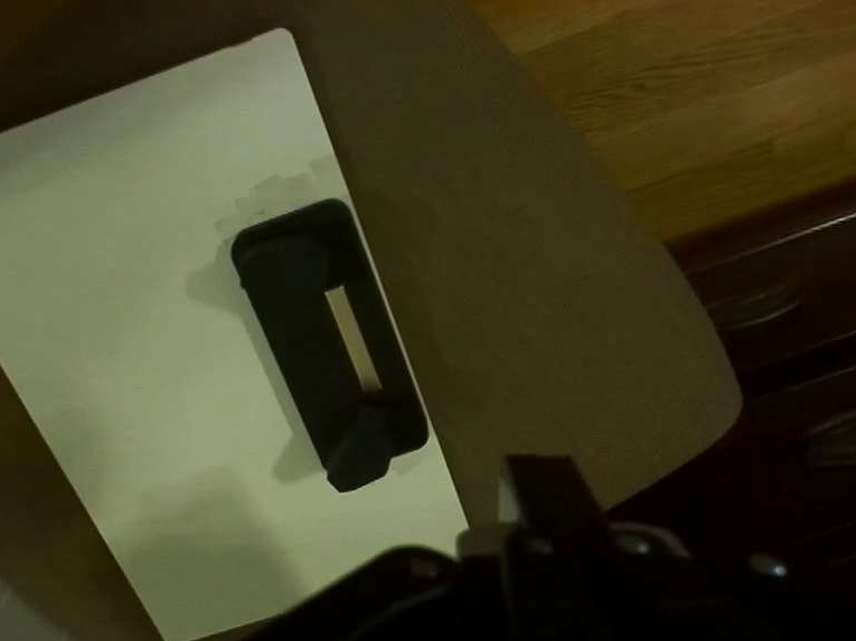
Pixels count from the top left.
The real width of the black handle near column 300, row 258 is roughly 5.9 centimetres.
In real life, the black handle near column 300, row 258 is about 13.3 centimetres long.
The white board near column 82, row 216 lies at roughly 38.4 centimetres from the camera.
